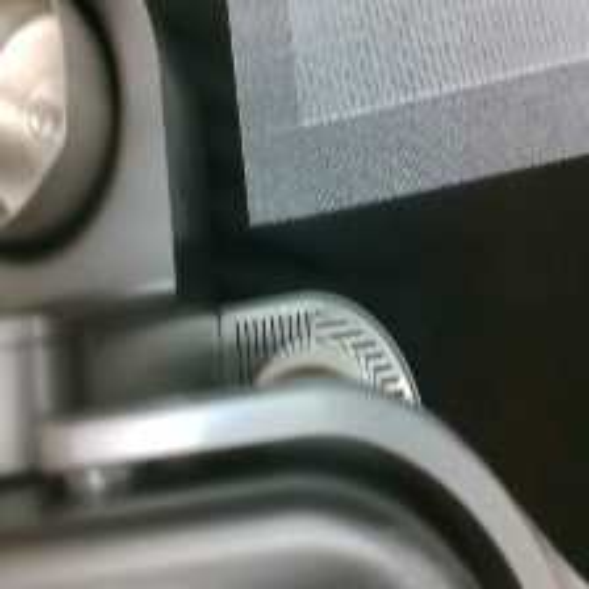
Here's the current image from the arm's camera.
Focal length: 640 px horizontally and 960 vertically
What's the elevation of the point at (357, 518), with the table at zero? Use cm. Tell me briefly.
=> It's 30.1 centimeters up.
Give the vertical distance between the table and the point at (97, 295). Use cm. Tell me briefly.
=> It's 13.2 centimeters up.
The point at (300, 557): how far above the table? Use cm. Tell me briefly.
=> Its height is 30.3 centimeters.
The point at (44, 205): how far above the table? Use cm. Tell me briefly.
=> It's 16.4 centimeters up.
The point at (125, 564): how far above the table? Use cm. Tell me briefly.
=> Its height is 30.3 centimeters.
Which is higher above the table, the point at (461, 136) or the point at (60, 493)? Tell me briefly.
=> It's the point at (60, 493).
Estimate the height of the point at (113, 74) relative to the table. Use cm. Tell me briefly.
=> Its height is 13.3 centimeters.
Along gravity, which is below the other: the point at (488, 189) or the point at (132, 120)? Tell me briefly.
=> It's the point at (488, 189).
